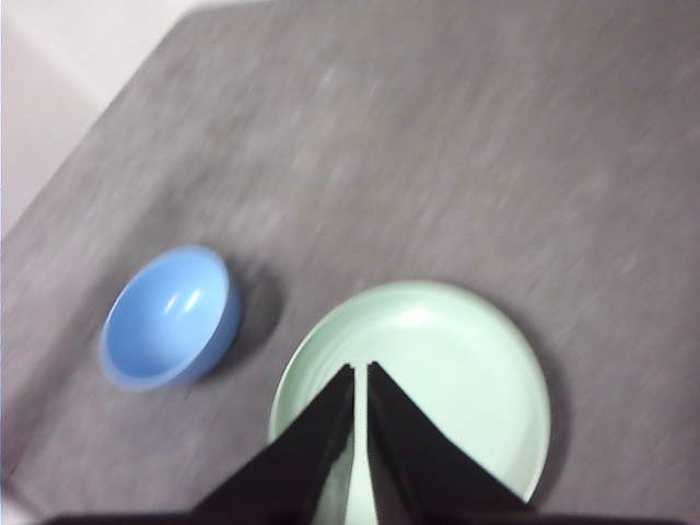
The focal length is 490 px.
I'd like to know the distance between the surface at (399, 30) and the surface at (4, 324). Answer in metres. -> 0.617 metres
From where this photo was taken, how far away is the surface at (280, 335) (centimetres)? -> 44.7 centimetres
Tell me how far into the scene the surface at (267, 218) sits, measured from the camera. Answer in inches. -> 21.0 inches
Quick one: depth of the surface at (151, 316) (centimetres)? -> 49.2 centimetres
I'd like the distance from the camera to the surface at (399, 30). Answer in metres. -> 0.617 metres
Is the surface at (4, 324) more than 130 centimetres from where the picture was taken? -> no
